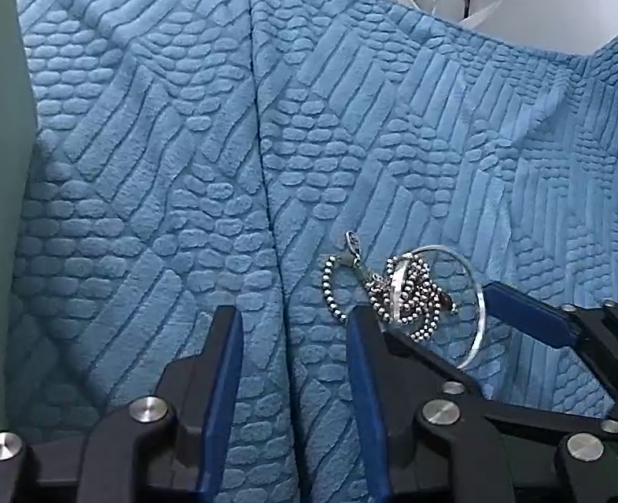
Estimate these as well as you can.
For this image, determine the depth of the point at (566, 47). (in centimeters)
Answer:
53 centimeters
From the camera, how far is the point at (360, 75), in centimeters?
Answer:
28 centimeters
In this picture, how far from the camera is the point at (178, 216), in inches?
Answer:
8 inches
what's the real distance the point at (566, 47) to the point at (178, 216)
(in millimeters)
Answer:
569 millimeters
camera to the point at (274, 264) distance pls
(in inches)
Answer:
8 inches
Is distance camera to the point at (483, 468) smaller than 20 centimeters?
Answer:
yes
